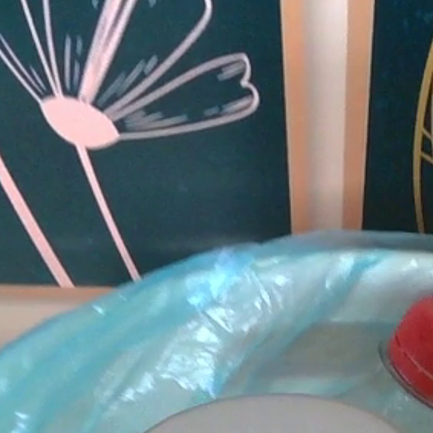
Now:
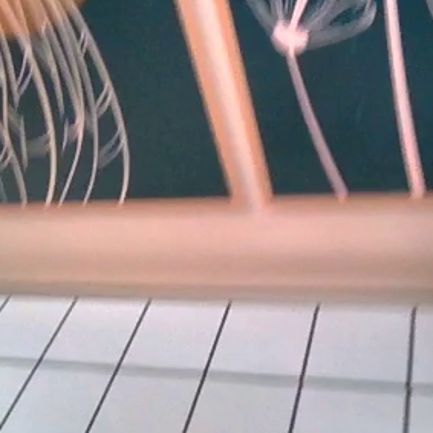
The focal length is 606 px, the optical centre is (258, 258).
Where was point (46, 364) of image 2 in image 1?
out of view
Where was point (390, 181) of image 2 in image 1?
[25, 268]
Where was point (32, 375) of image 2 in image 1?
out of view
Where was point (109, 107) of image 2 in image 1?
out of view
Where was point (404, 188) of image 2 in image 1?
[46, 277]
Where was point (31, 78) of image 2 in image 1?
out of view
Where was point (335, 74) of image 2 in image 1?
out of view
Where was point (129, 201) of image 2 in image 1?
out of view
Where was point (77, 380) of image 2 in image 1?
out of view
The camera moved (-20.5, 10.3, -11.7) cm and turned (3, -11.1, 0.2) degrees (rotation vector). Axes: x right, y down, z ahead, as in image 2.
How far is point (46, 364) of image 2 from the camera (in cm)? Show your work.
Match in image 1: out of view, so can't triangulate
Depth by eye ≈ 66.4 cm
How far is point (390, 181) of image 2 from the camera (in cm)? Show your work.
Match in image 1: (25, 268)
Lens distortion: small
With the camera's turn undone = (25, 268) rotated by (-3, 11.1, -0.2) degrees = (152, 299)
Parallax in x = 152 - 390 = -238 px
Pixels from centre = 152 - 258 = -106 px
Depth = (focal length × move right - pixels from centre × move ahead) / parallax = (606 × (-20.5) - (-106) × (-11.7)) / (-238) = (-12423 - 1240.2) / (-238) = -13663.2 / (-238) = 57.4 cm
